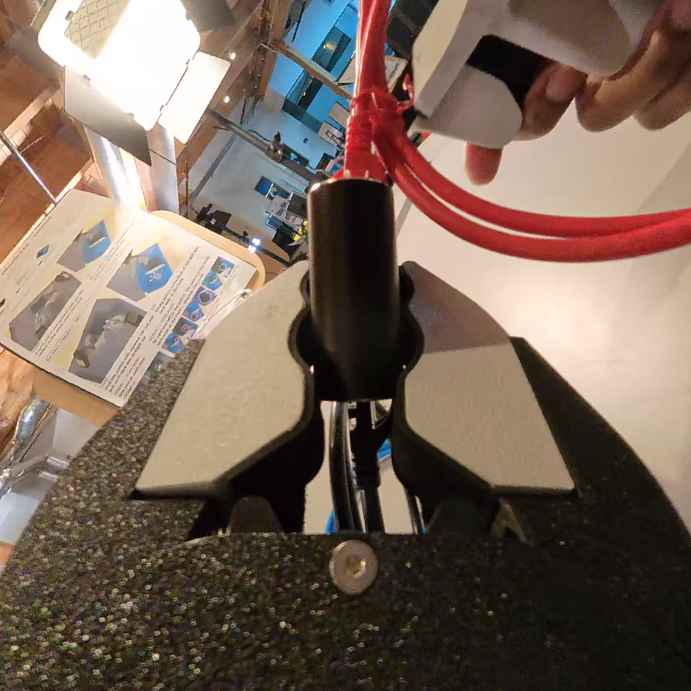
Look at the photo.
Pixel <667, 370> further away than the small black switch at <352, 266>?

yes

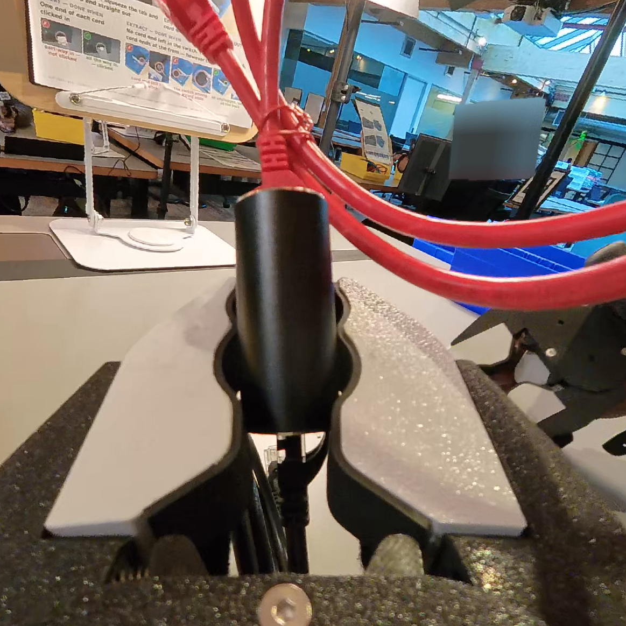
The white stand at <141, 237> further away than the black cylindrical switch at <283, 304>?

yes

